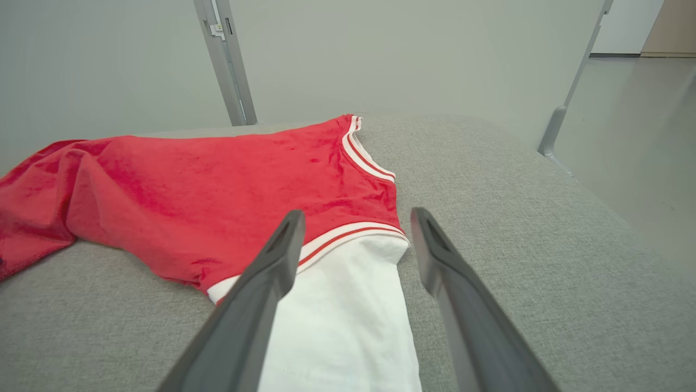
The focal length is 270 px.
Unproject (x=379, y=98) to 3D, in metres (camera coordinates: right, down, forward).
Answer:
(0.092, -0.276, 0.769)

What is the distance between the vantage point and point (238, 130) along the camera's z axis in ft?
1.381

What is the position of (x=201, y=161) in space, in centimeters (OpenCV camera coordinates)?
(-15.3, -3.4, 27.9)

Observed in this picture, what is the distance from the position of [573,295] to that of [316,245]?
0.626ft

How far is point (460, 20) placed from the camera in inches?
26.31

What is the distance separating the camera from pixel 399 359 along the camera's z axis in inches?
6.21

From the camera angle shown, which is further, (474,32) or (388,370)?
(474,32)

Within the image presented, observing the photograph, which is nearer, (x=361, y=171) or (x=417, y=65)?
(x=361, y=171)

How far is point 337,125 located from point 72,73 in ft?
2.494

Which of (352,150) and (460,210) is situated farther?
(352,150)

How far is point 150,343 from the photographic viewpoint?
0.550 feet

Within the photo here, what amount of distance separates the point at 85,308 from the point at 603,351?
0.349 meters

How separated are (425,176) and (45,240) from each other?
14.19 inches

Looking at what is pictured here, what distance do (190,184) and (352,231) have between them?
17.4cm

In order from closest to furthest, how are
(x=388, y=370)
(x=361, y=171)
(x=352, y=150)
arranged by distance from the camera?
(x=388, y=370)
(x=361, y=171)
(x=352, y=150)

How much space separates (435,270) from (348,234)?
0.124 meters

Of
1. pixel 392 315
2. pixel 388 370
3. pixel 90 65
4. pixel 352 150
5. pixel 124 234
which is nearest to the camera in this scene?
pixel 388 370

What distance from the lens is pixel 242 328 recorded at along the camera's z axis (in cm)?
6.2

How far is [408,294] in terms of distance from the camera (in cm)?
19.1

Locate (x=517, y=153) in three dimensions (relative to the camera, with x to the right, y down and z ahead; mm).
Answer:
(229, -56, 358)

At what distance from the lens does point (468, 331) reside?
0.206ft

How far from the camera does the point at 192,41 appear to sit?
638 mm

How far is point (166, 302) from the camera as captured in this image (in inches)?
7.37
